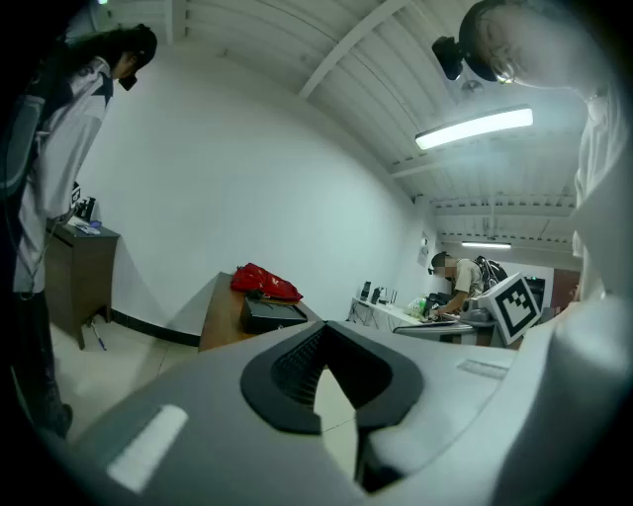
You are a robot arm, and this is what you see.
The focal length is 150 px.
Work out how far the spot at pixel x=329, y=134 is from the spot at pixel x=358, y=234. Answer in m.
1.25
What is the depth value of the spot at pixel x=358, y=234 (m)?
1.81
How far back from the spot at pixel x=265, y=232 is the spot at pixel x=367, y=170 along the optical axis (m)?
0.60
Judging from the image, how far is the spot at pixel x=227, y=143 from the spot at pixel x=265, y=232 (m)?
0.84
From the camera's point of view, which is nearer: the spot at pixel x=227, y=143 or the spot at pixel x=329, y=134?
spot at pixel x=227, y=143
Please report the distance between the lens and the spot at pixel x=299, y=296. Answer in m.
1.09
What's the z-distance of the spot at pixel x=234, y=271 from the camera (m)?
1.13
